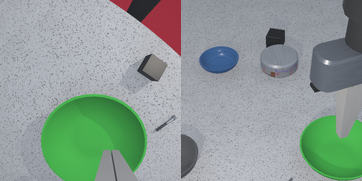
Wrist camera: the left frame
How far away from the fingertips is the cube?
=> 0.120 m
